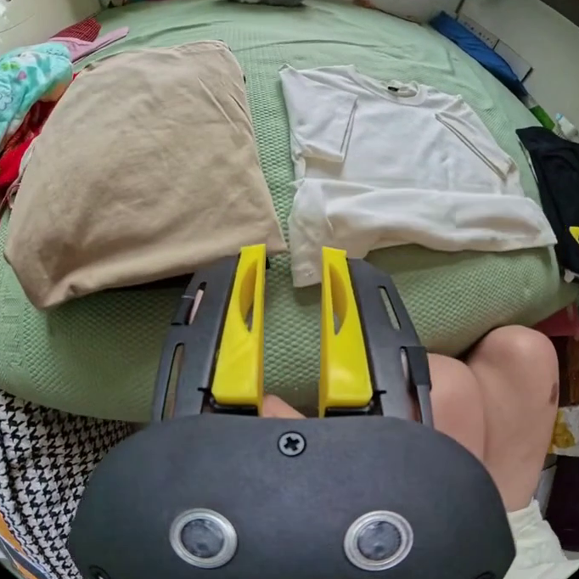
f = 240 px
Measured from the camera, the closer of the spot at pixel 456,111 and the spot at pixel 317,266 is the spot at pixel 317,266.
The camera sees the spot at pixel 297,200 at a depth of 25.2 centimeters.
As the crow flies, the spot at pixel 456,111 to the spot at pixel 278,337 is 63.2 centimeters.
From the lens, the spot at pixel 304,332 is about 26.4 centimeters away.
Measured from the camera, the spot at pixel 278,337 is 26.1 centimeters away.
Of the spot at pixel 311,355 and the spot at pixel 189,394, the more remote from the camera is the spot at pixel 311,355.
